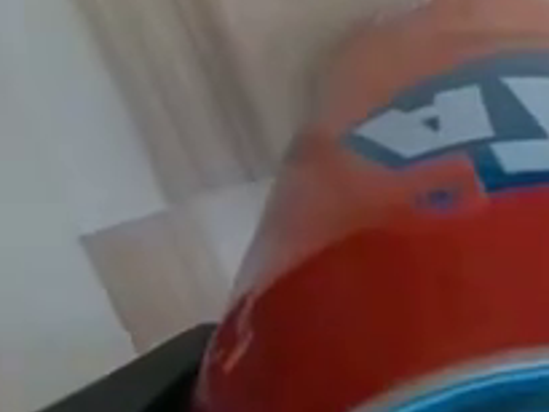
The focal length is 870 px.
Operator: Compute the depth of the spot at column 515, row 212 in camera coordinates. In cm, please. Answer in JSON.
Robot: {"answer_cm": 7.0}
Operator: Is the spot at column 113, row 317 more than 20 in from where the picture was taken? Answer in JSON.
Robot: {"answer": false}
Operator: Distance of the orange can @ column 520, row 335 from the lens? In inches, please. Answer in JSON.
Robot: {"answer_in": 2.4}
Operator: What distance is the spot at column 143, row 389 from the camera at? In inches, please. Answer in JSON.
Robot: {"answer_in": 3.4}
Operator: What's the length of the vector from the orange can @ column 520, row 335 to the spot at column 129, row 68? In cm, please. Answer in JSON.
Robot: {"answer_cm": 12.7}
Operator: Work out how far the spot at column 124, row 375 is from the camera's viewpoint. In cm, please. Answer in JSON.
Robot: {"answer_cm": 8.9}
